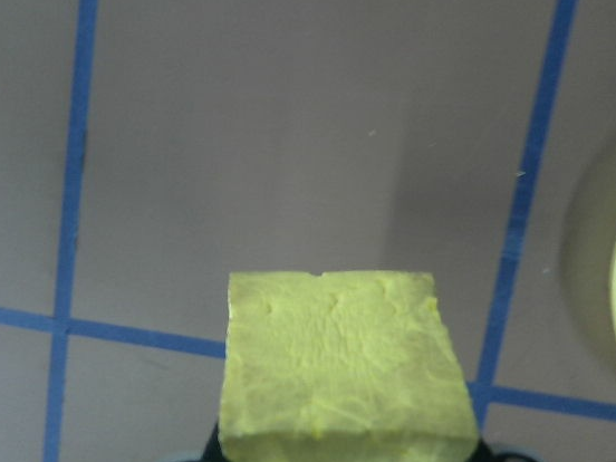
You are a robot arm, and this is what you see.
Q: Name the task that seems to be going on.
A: Picking up or placing a block
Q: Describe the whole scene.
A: A yellow-green block with a rough, worn surface sits close to the camera at the bottom of the view. Below it is a grey surface crossed by blue lines, with scattered specks on it. Part of a pale, rounded object shows at the right edge.
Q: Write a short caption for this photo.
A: Yellow-green block above a blue-lined grey surface
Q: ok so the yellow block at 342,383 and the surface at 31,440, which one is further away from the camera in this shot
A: the surface at 31,440
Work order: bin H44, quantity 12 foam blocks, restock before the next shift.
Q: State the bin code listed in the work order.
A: The bin code is H44.
